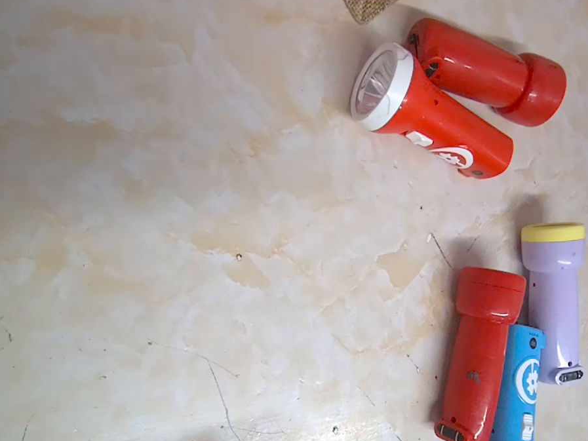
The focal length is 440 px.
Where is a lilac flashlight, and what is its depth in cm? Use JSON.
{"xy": [553, 245], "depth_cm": 33.4}
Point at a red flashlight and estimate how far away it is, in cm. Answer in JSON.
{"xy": [488, 297], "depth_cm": 30.5}
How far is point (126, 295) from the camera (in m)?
0.233
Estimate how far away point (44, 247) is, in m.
0.215
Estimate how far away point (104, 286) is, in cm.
22.8
